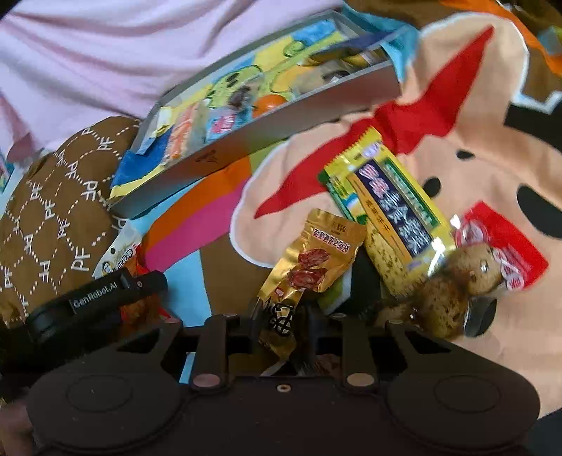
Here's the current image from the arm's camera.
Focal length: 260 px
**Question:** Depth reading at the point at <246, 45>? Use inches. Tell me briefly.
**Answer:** 13.4 in, roughly.

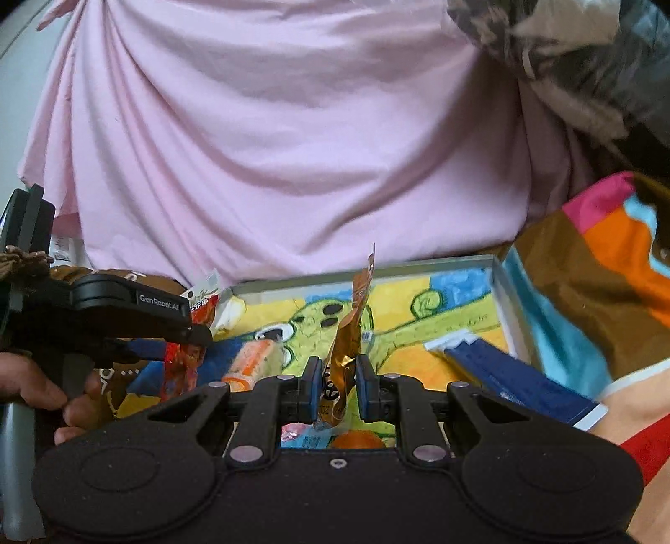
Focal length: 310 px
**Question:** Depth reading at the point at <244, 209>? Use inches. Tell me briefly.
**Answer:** 15.8 in, roughly.

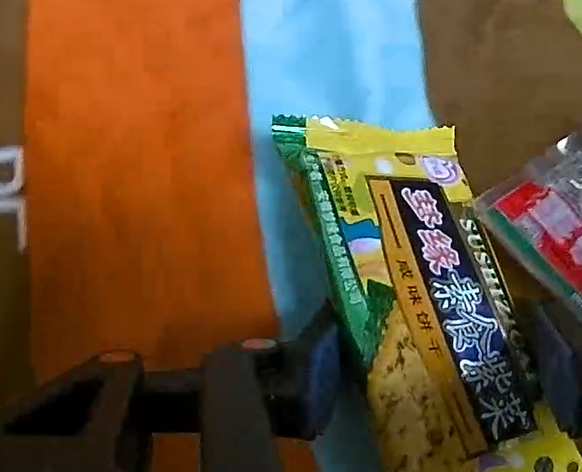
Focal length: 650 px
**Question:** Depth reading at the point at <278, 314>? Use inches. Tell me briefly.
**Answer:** 6.6 in, roughly.

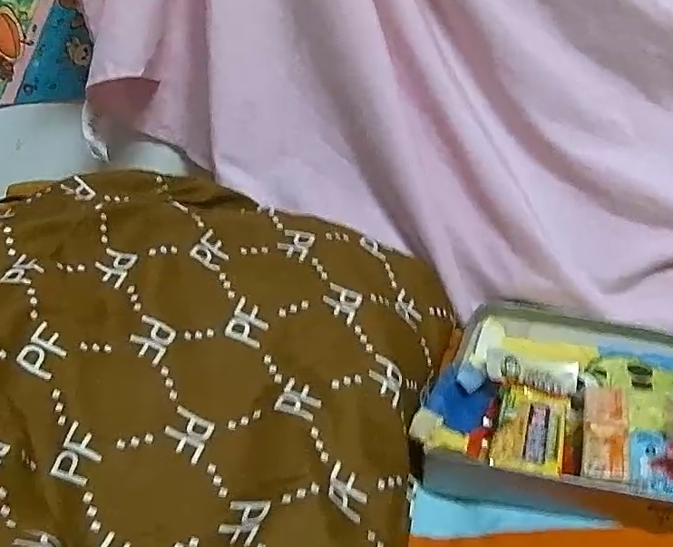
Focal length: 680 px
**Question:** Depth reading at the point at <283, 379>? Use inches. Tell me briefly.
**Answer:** 17.2 in, roughly.

